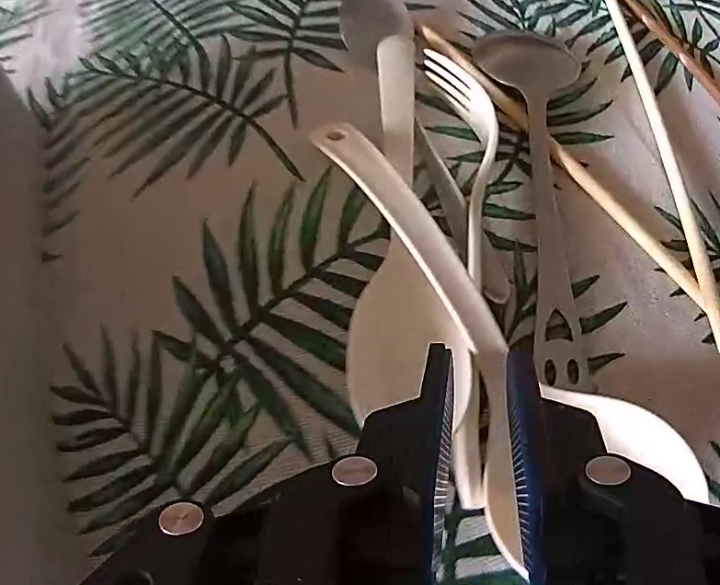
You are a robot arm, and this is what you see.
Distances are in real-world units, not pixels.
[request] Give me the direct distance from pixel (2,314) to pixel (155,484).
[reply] 6.5 cm
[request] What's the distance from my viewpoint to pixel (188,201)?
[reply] 18.7 cm
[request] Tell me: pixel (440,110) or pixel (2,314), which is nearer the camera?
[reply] Pixel (2,314)
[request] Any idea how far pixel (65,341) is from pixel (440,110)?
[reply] 15.5 cm
